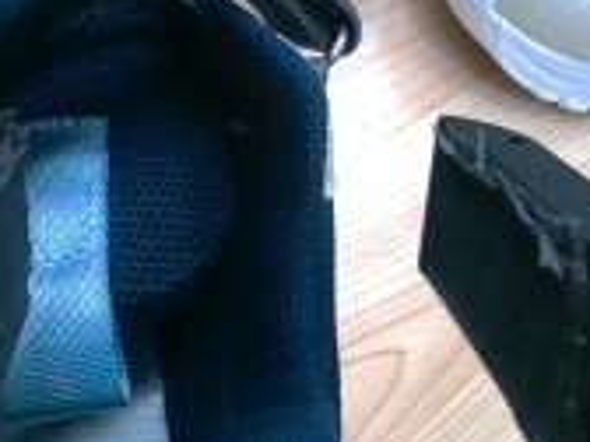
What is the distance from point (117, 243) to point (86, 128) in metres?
0.024

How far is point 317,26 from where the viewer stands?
4.84 inches

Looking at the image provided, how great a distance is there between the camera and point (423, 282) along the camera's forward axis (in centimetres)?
22.1

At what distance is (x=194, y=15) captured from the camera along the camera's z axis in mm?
128

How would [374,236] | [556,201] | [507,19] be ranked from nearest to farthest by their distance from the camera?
[556,201], [374,236], [507,19]

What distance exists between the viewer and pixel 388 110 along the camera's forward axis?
0.809 feet

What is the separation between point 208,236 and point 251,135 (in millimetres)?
20

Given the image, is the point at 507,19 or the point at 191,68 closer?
the point at 191,68

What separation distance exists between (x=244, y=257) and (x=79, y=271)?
0.089 ft

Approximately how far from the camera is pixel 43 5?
115mm

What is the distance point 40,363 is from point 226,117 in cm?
5.2

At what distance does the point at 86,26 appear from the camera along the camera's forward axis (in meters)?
0.130

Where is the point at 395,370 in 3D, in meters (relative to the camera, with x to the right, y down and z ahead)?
(0.025, 0.038, 0.205)

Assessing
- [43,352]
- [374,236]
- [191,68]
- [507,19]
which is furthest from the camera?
[507,19]

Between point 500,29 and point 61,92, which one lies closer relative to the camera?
point 61,92

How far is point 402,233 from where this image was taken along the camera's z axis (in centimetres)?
22.6

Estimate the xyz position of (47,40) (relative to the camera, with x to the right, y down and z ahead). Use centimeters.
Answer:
(-4.4, -3.2, 12.8)

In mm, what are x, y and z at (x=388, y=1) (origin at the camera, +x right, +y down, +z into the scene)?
(32, -77, 270)

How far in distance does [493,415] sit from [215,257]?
0.110 meters

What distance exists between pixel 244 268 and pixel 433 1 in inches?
7.41

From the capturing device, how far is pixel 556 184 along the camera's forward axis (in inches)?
3.64

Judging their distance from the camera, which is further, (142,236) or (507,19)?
(507,19)

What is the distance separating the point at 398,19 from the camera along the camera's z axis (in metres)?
0.269
